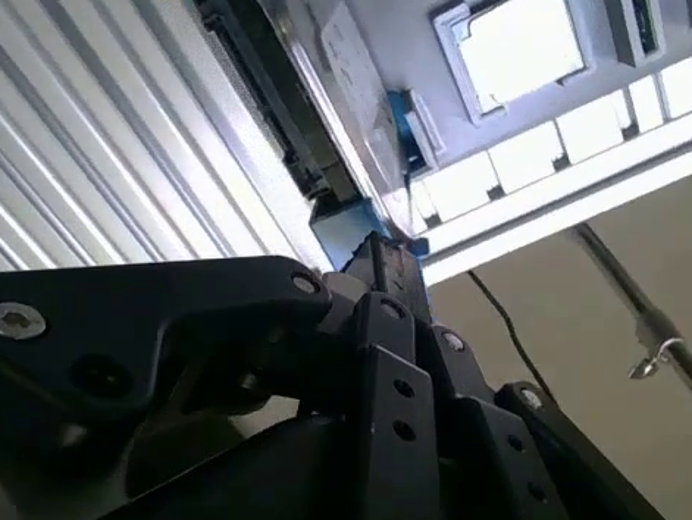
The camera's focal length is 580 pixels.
**Question:** Distance of the point at column 147, row 357 relative to the point at column 390, row 22?
A. 247mm B. 526mm
**Answer:** A

**Question:** Report the point-to-point distance between the point at column 603, row 62 and the point at column 60, row 388.
A. 623mm B. 298mm C. 1304mm D. 2727mm
**Answer:** B

**Question:** Could you estimate how far the point at column 603, row 62 is from the camera?
A. 290mm B. 607mm C. 420mm
**Answer:** A

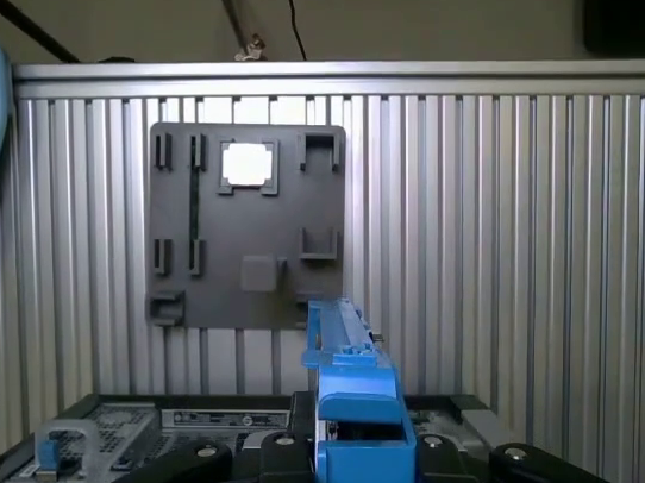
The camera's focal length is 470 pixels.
**Question:** Distance of the point at column 426, row 192 relative to the point at column 75, row 412?
A. 426mm B. 880mm
**Answer:** A

**Question:** Report the point-to-point distance between the point at column 551, row 95 and the point at column 511, row 471.
A. 113mm B. 241mm C. 53mm D. 514mm
**Answer:** D

**Question:** Could you estimate how far the point at column 257, row 390 is from the camera?
A. 58mm B. 244mm C. 503mm D. 119mm
**Answer:** C

